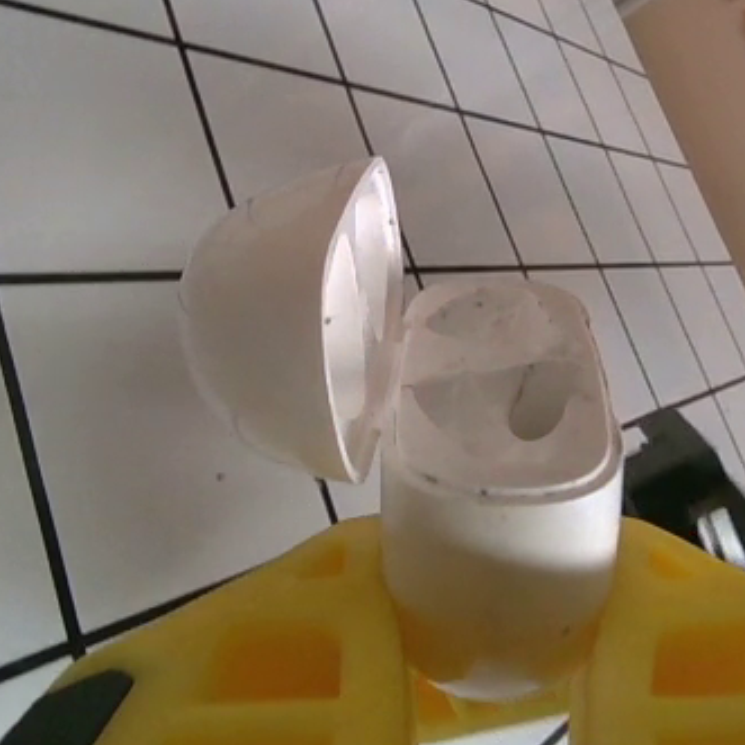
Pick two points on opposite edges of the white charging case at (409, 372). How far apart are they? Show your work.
Actual span ≈ 4.6 cm
Opposite edges: (271, 195), (597, 613)
Apparent span = sqrt((597 - 271)^2 + (613 - 195)^2) = 530 px
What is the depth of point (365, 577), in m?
0.077
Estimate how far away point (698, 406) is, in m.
0.611
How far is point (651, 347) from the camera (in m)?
0.590
